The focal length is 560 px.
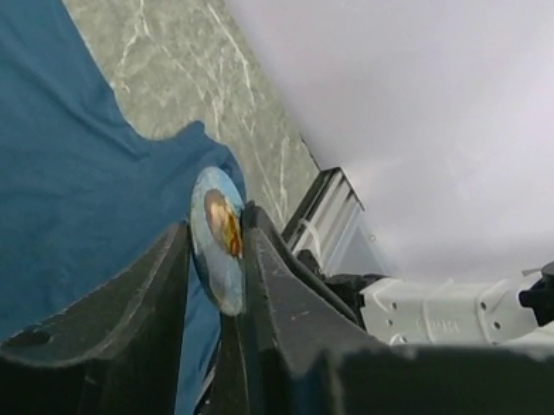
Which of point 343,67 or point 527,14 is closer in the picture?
point 527,14

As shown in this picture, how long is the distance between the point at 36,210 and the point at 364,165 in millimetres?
567

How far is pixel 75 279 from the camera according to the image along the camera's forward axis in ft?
1.628

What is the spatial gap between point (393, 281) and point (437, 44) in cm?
33.6

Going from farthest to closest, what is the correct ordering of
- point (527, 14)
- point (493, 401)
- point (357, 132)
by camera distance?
point (357, 132)
point (527, 14)
point (493, 401)

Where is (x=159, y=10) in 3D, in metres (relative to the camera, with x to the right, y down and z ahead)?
(-0.145, -0.243, 0.661)

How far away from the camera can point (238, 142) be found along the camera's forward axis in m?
0.736

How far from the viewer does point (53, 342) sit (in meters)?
0.072

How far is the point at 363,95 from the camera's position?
0.839m

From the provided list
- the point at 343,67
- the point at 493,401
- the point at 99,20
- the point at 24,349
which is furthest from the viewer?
the point at 343,67

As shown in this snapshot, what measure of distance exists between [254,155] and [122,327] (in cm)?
68.5

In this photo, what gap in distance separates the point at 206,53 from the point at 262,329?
0.676m

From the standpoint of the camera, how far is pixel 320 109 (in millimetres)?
881

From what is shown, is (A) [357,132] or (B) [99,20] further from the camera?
(A) [357,132]

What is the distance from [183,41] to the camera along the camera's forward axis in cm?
68.7

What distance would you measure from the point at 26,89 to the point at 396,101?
52.8cm

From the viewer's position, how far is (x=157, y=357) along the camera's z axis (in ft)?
0.284

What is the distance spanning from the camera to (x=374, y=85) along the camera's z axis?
2.697 ft

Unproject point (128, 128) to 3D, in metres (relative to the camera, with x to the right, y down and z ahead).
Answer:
(-0.159, -0.085, 0.578)

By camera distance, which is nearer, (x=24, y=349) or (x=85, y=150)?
(x=24, y=349)

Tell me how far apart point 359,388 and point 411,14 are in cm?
77.4

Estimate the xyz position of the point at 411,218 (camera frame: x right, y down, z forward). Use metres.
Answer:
(0.222, 0.017, 0.945)

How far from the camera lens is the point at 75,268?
1.635 feet
